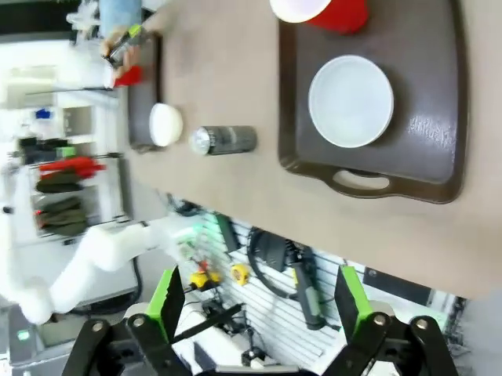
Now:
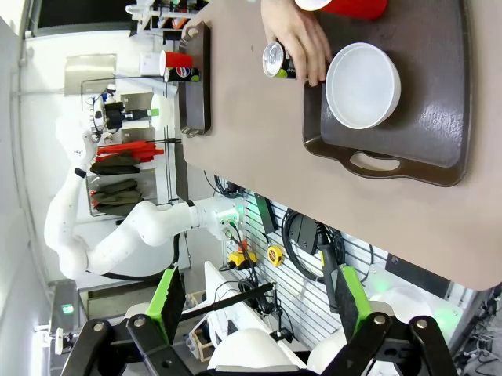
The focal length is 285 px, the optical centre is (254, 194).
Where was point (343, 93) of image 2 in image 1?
[328, 109]
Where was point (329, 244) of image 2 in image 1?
[301, 260]
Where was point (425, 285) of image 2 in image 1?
[405, 294]
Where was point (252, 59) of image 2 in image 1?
[214, 70]
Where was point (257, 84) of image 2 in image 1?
[220, 97]
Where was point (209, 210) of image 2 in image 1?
[165, 230]
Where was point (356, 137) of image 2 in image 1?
[339, 154]
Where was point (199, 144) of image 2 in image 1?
[152, 161]
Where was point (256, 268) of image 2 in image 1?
[219, 288]
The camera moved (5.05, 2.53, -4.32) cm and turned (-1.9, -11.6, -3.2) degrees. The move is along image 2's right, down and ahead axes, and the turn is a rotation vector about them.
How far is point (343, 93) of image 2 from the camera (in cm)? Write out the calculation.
In image 1: (328, 109)
Lens distortion: too large to triangulate
Estimated depth ~ 37.9 cm
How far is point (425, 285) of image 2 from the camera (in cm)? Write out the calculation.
In image 1: (405, 294)
Lens distortion: too large to triangulate
Estimated depth ~ 46.8 cm
